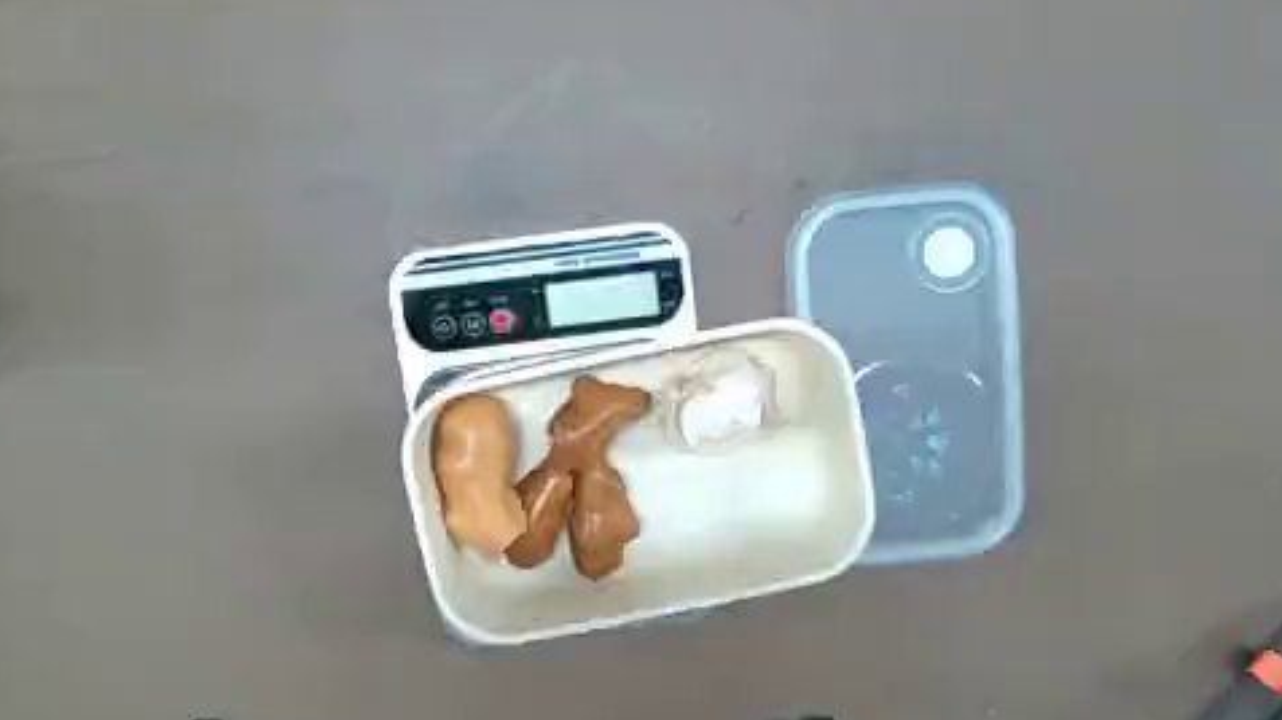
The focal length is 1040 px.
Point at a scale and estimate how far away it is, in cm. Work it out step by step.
Pixel: (541, 294)
Opposite edges: (396, 330), (691, 286)
Span in pixels = sqrt((691 - 396)^2 + (330 - 286)^2) = 298 px
Actual span: about 14.8 cm
Depth = focal length * actual span / span in pixels = 1040 * 14.8 / 298 = 51.7 cm
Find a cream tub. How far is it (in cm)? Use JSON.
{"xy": [791, 522], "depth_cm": 50.0}
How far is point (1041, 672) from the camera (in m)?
0.564
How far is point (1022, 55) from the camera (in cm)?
51.3
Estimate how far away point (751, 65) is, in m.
0.515
